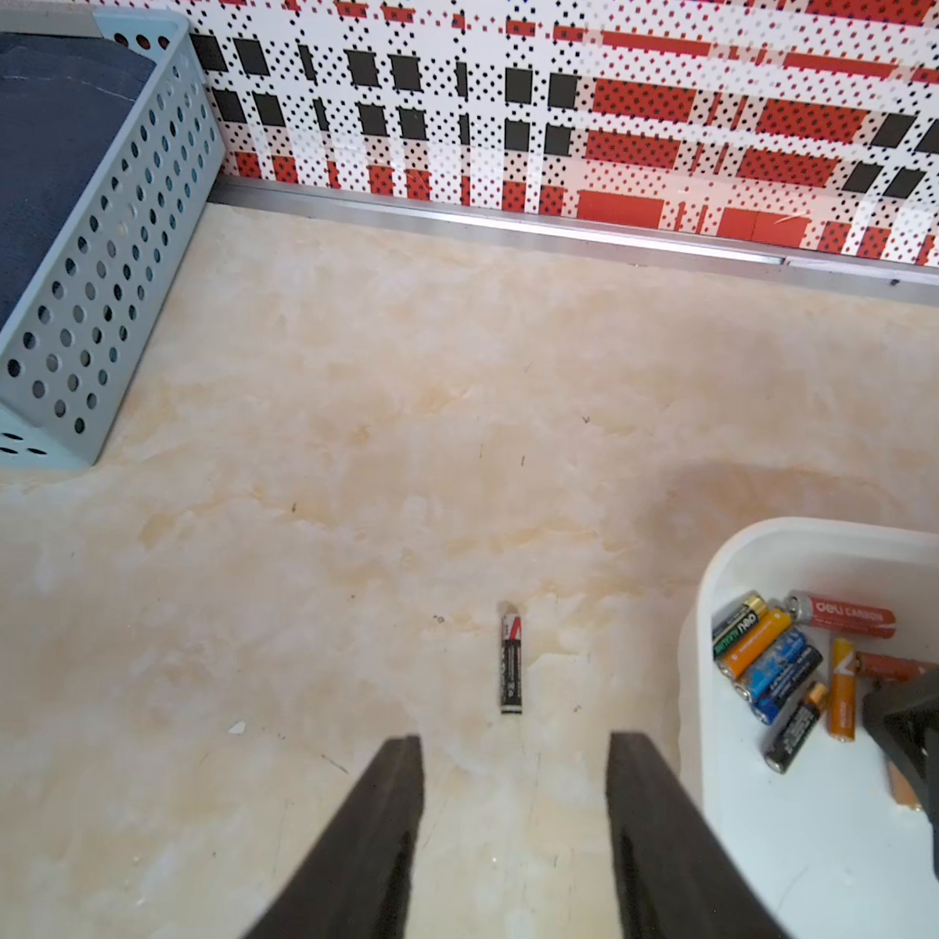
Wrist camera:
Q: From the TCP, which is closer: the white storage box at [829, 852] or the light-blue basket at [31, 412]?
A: the white storage box
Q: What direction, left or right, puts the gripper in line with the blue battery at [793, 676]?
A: right
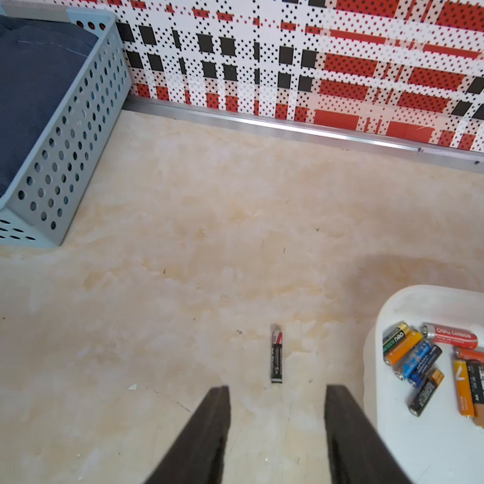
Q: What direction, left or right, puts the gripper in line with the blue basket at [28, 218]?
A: left
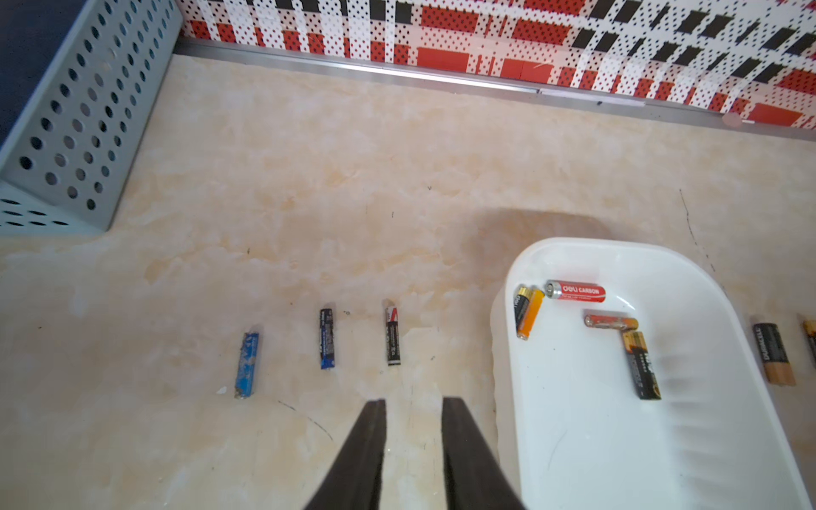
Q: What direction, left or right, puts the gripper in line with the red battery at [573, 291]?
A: right
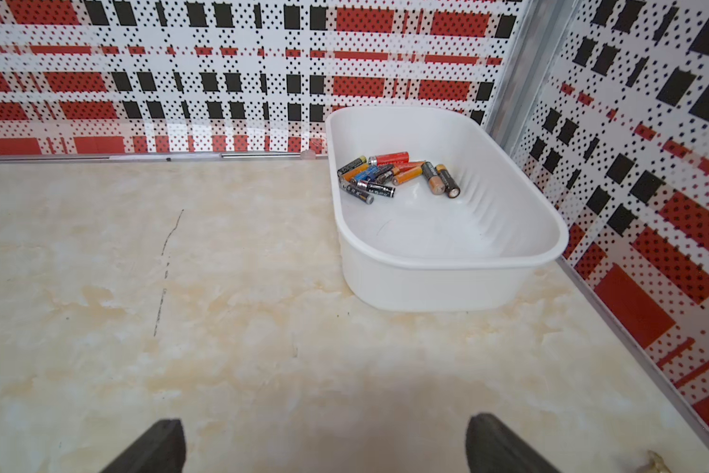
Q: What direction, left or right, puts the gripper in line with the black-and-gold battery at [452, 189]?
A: right
